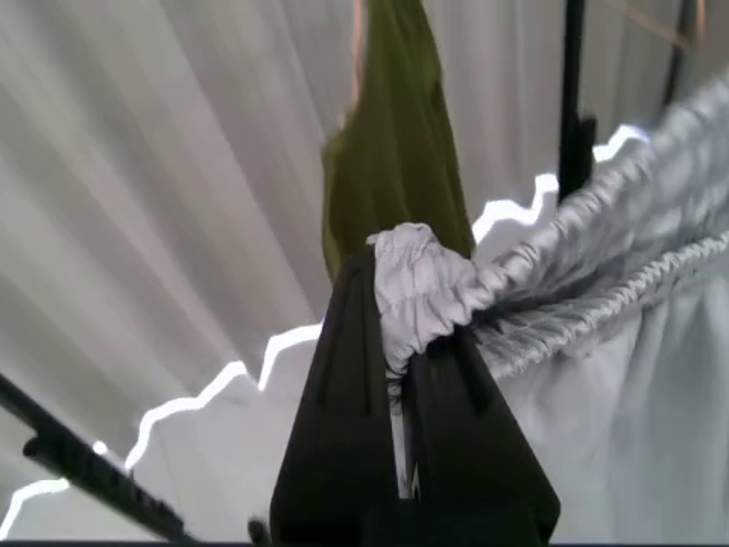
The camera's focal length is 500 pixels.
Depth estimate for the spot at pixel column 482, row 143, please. 56.9in.
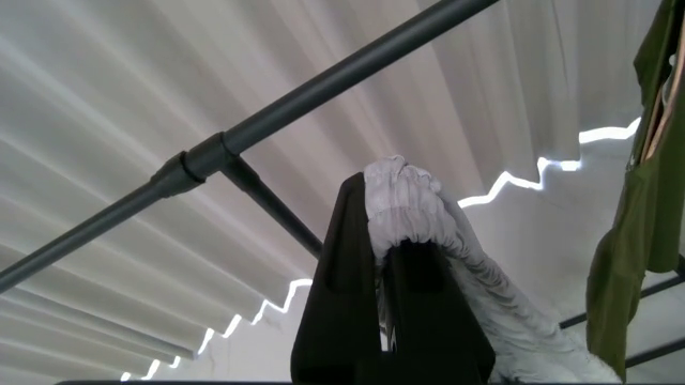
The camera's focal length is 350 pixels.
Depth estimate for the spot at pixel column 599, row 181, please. 49.1in.
